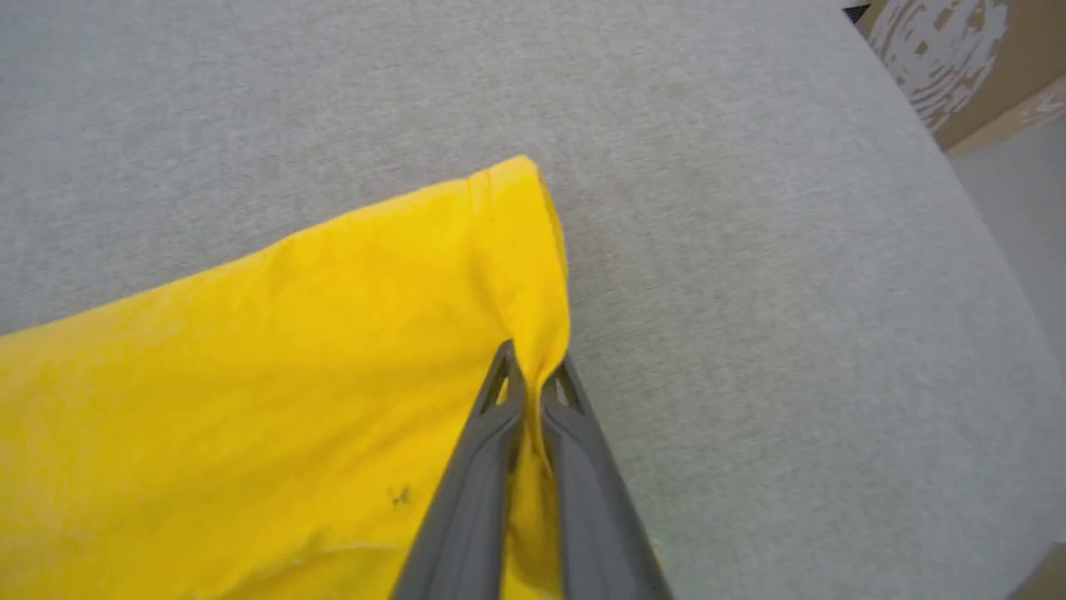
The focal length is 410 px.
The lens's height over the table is 5.6 inches.
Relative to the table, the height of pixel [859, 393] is 0.0 inches.
